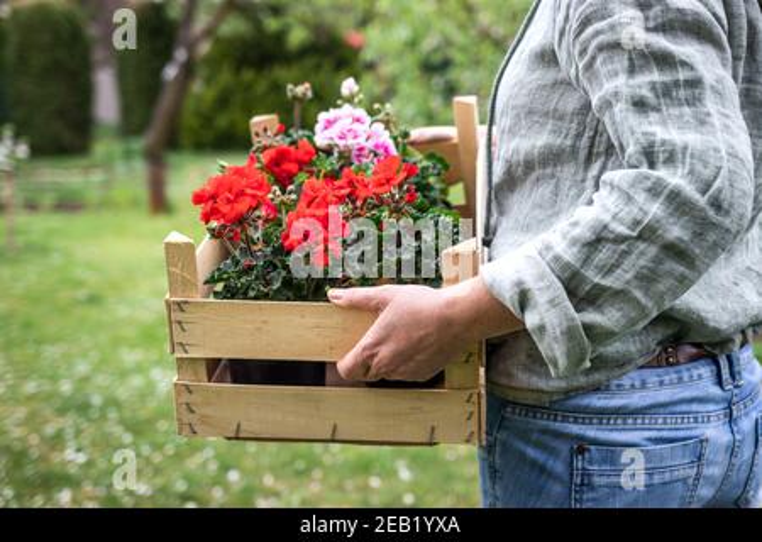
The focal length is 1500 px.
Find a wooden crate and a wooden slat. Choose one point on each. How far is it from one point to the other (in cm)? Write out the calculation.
Wooden crate: pixel (314, 342), depth: about 148.1 cm
Wooden slat: pixel (327, 415), depth: about 150.2 cm
Gap across the image: about 7.5 cm
Depth gap = 150.2 - 148.1 = 2.1 cm
Distance = sqrt(gap across the image^2 + depth gap^2) = sqrt(7.5^2 + 2.1^2) = 7.8 cm
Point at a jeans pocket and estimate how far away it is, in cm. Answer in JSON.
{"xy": [637, 475], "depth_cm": 142.2}
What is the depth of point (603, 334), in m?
1.329
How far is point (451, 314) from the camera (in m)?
1.366
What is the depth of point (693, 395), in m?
1.430
